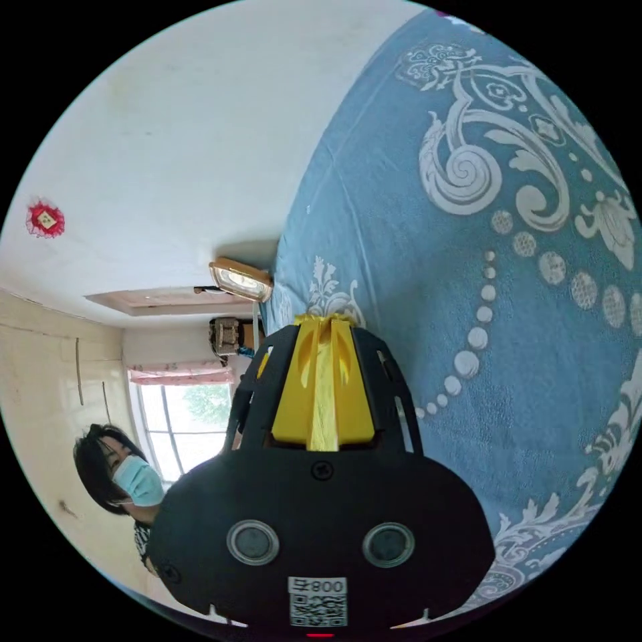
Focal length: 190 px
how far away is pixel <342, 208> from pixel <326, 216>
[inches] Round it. 3 in
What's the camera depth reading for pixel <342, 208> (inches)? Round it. 11 in
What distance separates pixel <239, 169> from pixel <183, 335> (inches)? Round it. 148 in
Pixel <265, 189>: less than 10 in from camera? No
